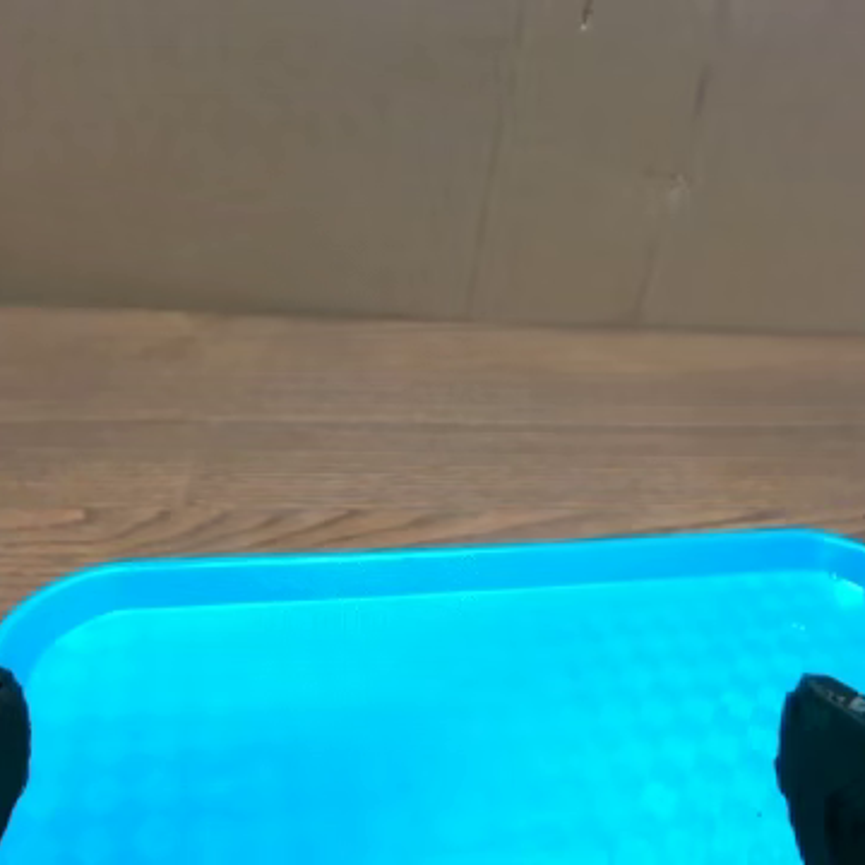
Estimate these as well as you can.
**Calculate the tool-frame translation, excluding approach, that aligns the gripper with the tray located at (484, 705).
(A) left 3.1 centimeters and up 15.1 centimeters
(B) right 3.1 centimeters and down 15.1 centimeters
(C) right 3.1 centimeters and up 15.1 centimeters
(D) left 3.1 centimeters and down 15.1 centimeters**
B

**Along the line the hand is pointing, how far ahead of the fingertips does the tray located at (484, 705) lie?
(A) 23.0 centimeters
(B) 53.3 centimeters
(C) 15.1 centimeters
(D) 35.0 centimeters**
C

